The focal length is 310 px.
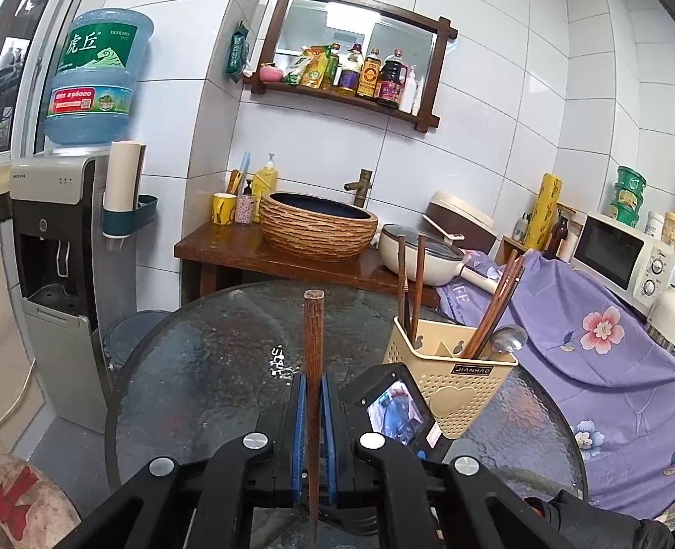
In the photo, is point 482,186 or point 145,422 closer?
point 145,422

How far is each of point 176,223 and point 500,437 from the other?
0.939 m

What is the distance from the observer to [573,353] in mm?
695

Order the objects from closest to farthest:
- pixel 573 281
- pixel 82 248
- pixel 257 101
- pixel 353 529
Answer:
pixel 353 529, pixel 82 248, pixel 573 281, pixel 257 101

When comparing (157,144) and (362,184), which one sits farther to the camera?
(362,184)

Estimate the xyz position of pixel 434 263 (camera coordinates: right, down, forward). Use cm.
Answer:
(28.0, -3.6, 85.6)

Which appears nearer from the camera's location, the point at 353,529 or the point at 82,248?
the point at 353,529

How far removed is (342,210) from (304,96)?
49.2 centimetres

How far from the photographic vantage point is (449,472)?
2.45 inches

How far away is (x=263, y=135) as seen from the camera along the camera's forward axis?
1096 mm

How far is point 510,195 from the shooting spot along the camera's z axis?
124.5 centimetres

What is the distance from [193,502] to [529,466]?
0.483 m

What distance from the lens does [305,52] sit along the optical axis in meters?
0.929

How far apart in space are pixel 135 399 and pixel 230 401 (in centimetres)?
12.3

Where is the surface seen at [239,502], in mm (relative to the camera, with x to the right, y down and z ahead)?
(-21, 50, 51)

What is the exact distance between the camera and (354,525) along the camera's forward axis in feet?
0.508

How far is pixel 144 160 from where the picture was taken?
72.1cm

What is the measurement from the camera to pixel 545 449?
0.362 meters

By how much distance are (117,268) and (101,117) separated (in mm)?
432

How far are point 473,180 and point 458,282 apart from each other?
22.91 inches

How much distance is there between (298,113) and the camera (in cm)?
107.7

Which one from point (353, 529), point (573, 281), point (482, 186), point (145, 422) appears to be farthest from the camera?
point (482, 186)

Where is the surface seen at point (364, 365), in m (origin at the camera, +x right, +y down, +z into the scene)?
(0.045, 0.149, 0.483)
